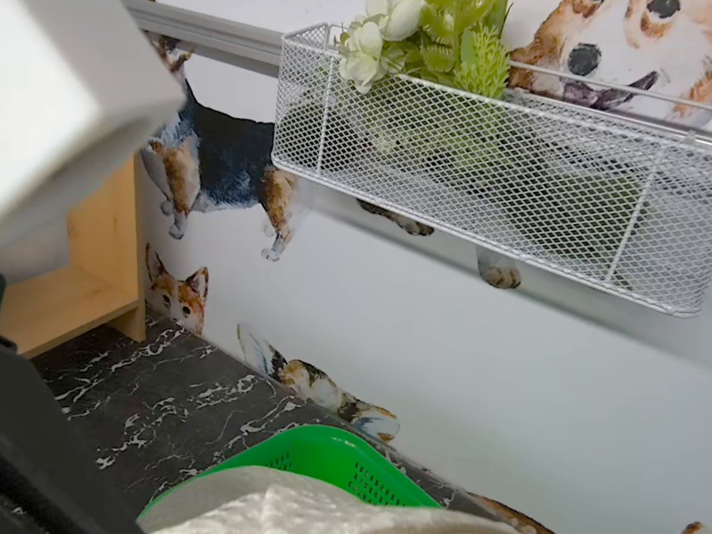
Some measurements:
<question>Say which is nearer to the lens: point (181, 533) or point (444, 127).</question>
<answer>point (181, 533)</answer>
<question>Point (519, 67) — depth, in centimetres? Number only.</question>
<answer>49.8</answer>
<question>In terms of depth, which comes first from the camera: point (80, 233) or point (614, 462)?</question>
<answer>point (614, 462)</answer>
